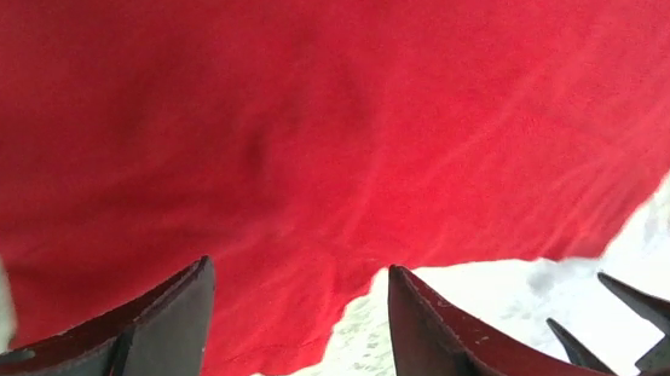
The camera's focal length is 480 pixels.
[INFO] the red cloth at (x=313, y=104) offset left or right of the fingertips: Right by 3 mm
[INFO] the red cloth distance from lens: 191 mm
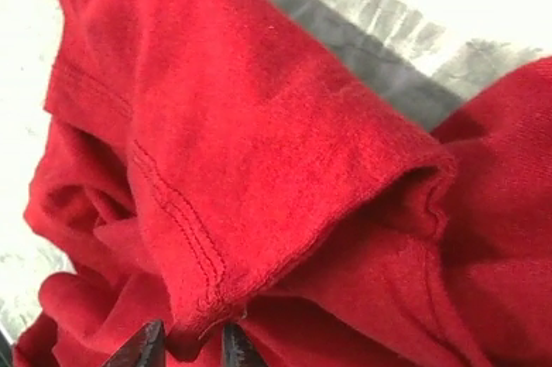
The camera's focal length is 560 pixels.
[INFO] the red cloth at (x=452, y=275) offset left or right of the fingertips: Right by 61 mm
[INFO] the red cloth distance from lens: 128 mm
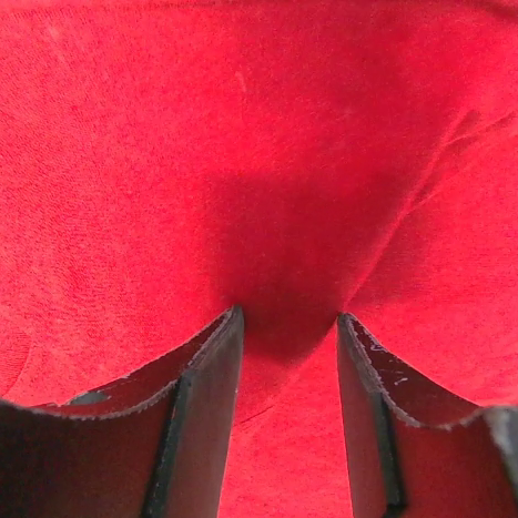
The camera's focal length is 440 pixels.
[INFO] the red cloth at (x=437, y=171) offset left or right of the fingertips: Right by 49 mm
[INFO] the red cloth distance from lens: 145 mm
